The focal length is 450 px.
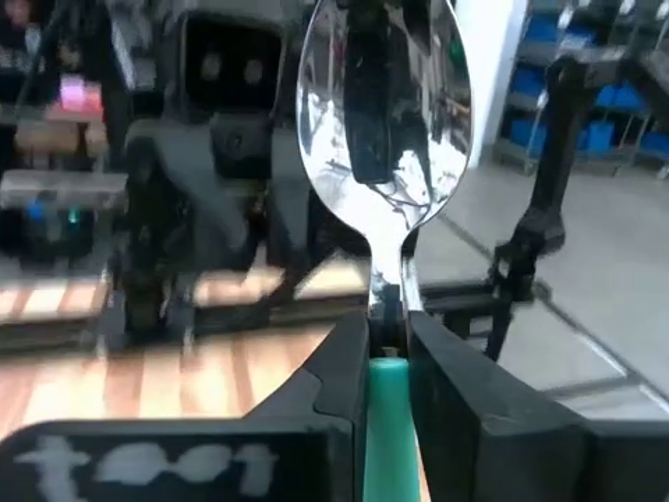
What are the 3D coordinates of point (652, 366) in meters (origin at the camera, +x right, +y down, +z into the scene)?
(1.517, 0.548, 2.074)

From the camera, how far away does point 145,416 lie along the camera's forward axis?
0.51m

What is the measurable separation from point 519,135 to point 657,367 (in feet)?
11.16

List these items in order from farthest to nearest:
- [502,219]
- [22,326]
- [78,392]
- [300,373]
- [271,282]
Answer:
[502,219]
[271,282]
[22,326]
[78,392]
[300,373]

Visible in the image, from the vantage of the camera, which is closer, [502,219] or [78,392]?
[78,392]

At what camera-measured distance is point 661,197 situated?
4.70m

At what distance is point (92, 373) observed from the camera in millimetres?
565

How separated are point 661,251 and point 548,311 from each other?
1626 mm

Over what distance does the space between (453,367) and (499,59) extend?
498.0cm

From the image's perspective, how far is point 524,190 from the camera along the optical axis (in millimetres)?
4484

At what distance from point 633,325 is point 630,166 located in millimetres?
3744

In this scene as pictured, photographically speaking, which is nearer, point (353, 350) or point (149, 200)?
point (353, 350)

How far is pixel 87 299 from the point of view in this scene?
2.289ft

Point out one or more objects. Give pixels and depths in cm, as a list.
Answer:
- teal handle (389, 398): 9.2 cm
- shiny bowl (382, 98): 10.6 cm

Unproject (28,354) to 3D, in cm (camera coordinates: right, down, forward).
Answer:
(-39.0, 13.3, 58.3)

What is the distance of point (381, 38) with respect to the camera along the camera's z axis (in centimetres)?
10.5

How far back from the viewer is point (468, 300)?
0.76m

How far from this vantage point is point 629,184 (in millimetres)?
4973
